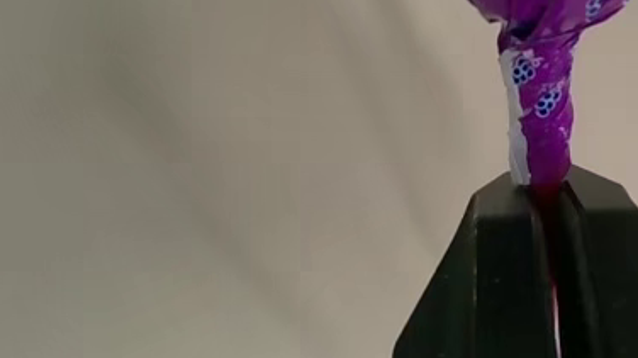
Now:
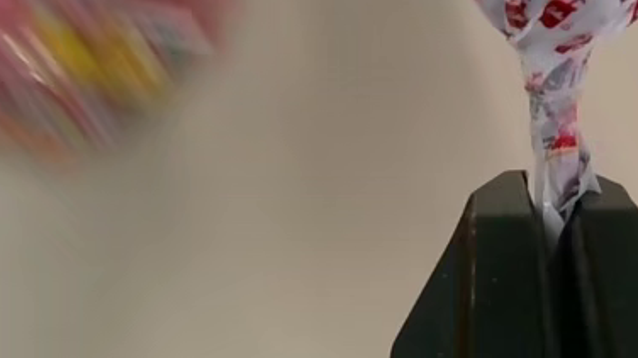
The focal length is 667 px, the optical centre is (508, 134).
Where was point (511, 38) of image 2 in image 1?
moved
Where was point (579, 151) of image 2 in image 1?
moved
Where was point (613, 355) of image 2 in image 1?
on the gripper
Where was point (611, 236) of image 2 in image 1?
on the gripper
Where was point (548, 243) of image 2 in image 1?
on the gripper
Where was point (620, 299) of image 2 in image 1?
on the gripper
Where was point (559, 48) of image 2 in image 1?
moved
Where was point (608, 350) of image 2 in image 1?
on the gripper
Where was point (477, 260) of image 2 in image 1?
on the gripper
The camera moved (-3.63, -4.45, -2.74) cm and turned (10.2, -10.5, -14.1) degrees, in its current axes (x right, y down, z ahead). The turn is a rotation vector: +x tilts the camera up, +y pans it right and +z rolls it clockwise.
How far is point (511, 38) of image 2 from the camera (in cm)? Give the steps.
Match in image 1: it moved, so can't triangulate
Estimated depth ≈ 8.8 cm
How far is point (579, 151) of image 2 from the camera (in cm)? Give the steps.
Match in image 1: it moved, so can't triangulate
Estimated depth ≈ 8.6 cm
